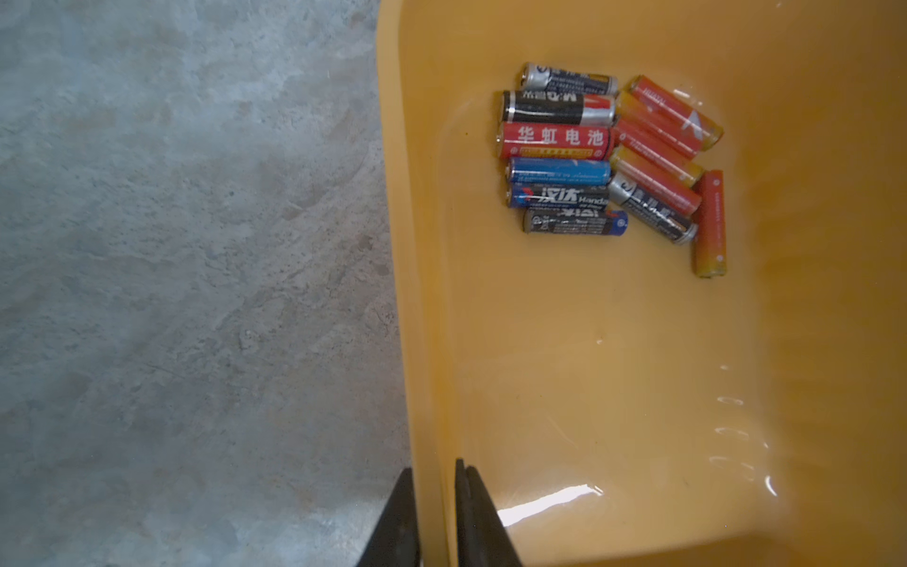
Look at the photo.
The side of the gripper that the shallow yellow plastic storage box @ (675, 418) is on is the right.
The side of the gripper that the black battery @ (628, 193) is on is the right.
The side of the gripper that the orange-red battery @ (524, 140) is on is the right.
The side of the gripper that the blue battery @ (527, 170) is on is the right.
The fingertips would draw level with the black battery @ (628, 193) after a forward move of 3.5 inches.
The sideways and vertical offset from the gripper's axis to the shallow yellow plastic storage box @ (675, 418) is 4.2 inches to the right and 1.0 inches down.
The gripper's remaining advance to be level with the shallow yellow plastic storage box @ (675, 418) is 1.7 inches.
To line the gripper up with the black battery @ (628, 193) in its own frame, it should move 3.4 inches to the right and 2.4 inches up.
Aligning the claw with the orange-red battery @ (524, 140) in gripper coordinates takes 1.4 inches to the right and 3.2 inches up.
